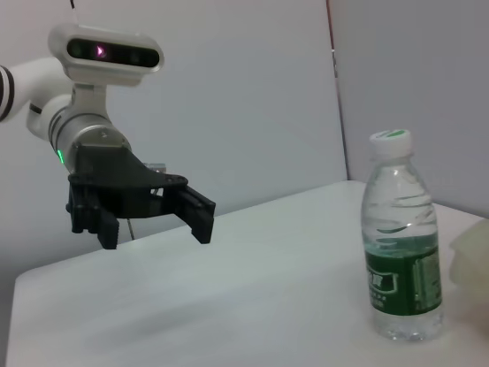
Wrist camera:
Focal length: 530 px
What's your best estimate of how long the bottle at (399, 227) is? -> About 17.6 cm.
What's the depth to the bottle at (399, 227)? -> About 42.8 cm.
